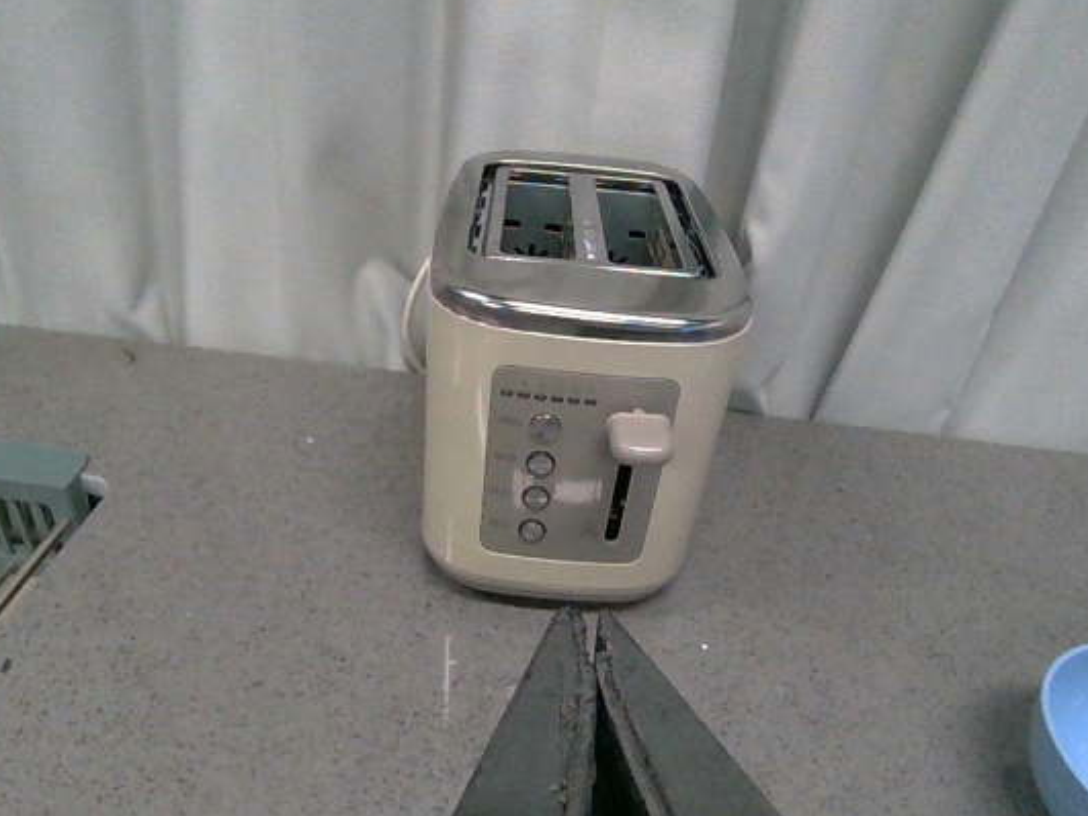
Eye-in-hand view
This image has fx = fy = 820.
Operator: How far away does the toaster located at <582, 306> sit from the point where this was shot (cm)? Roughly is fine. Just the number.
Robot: 35
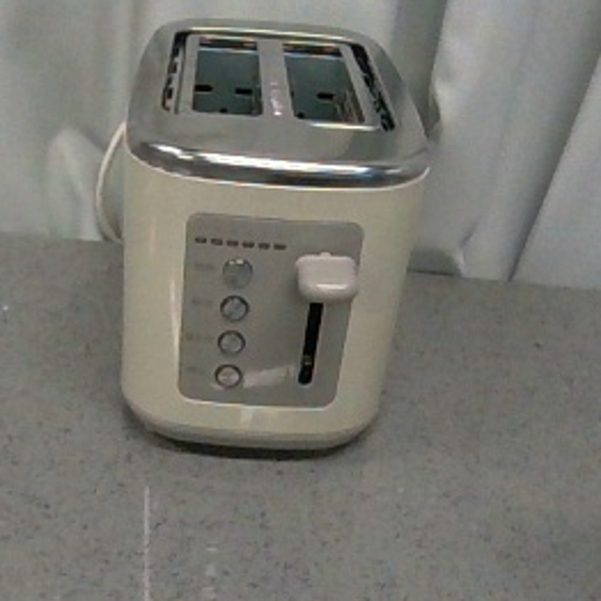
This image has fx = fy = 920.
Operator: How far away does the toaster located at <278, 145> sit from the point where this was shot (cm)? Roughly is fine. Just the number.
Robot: 43
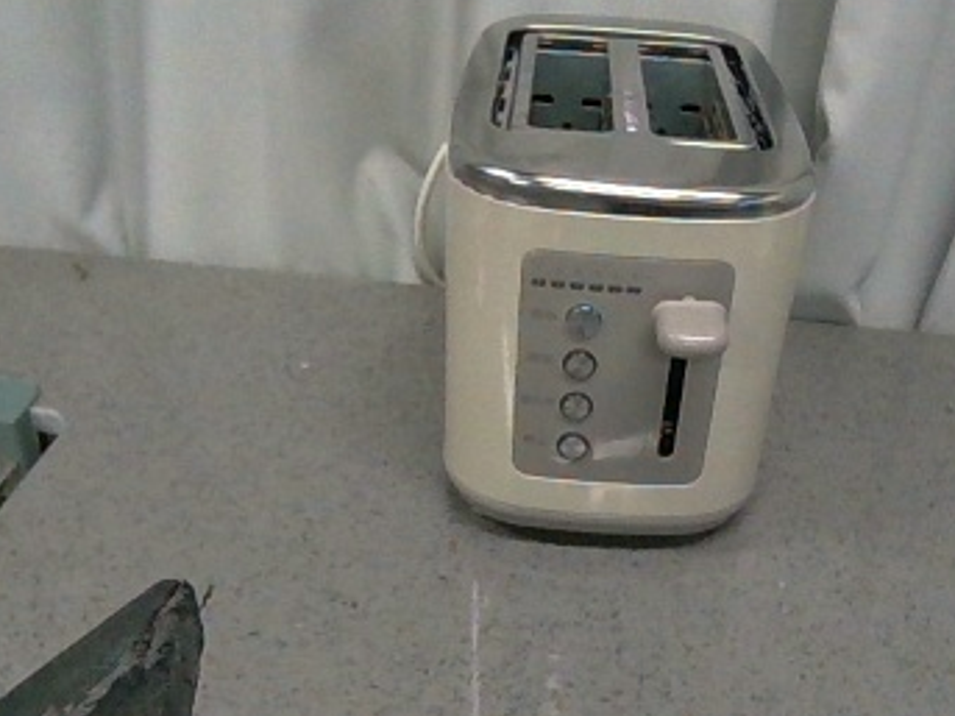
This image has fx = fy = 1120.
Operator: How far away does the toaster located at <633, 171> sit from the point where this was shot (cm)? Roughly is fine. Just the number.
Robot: 43
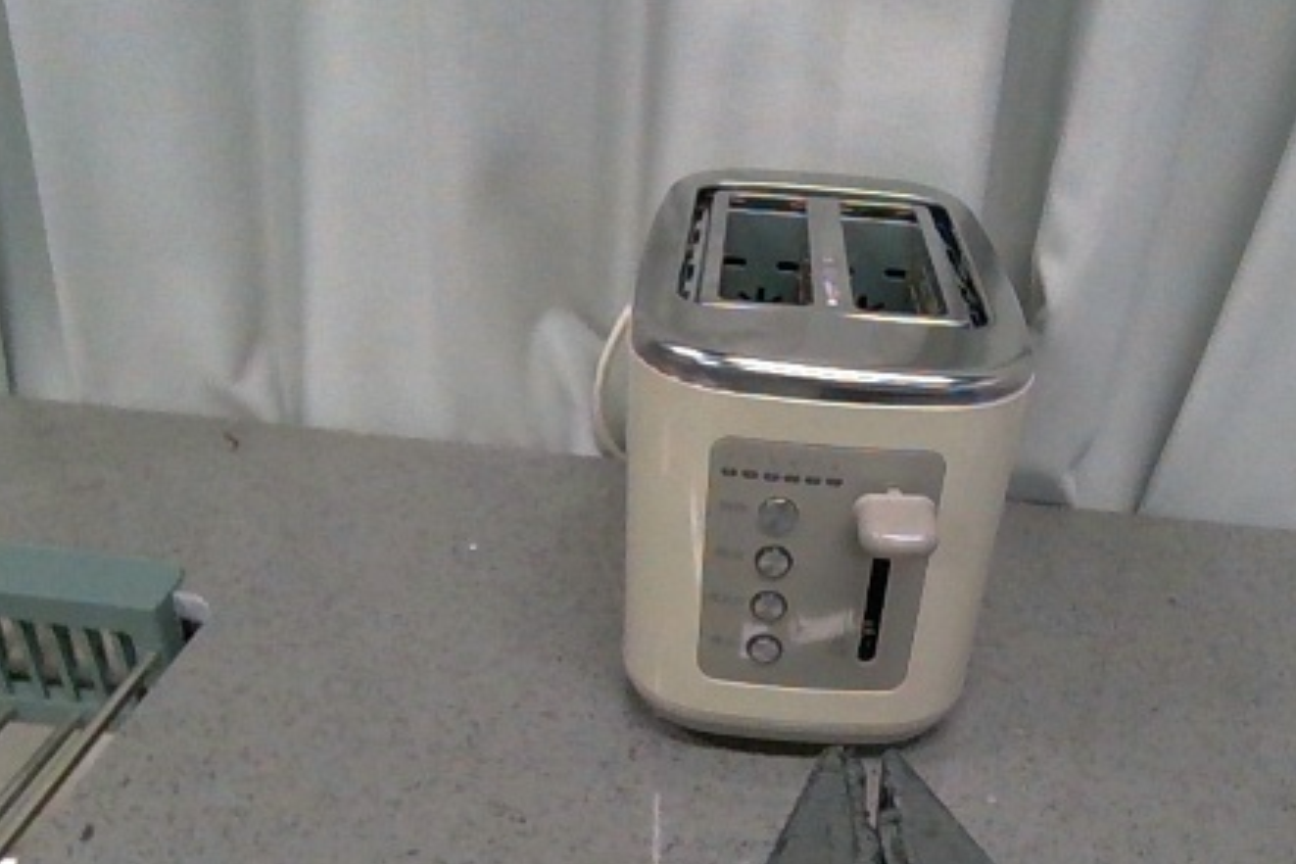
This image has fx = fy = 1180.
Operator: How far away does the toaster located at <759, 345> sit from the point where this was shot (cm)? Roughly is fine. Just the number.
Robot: 41
